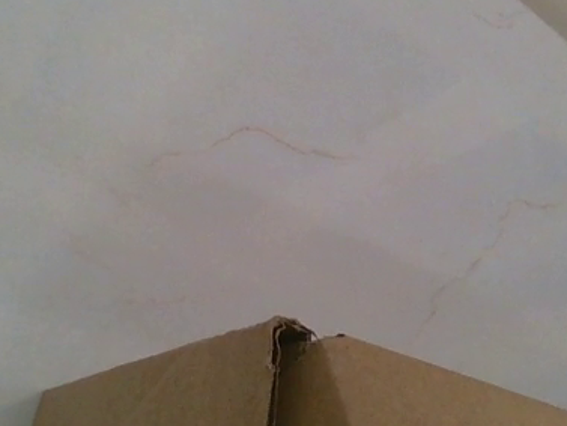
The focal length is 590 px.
camera-to-surface at 430,306 distance	36.0 centimetres
the surface at 429,301 depth (from camera)	36.1 centimetres
the surface at 269,238 distance to camera	30.6 centimetres
the surface at 164,44 z-depth	30.8 centimetres
closer one (the surface at 370,392, the surface at 15,24)	the surface at 370,392
depth of the surface at 492,407	11.5 centimetres
dist the surface at 269,238 to the surface at 370,392	21.3 centimetres
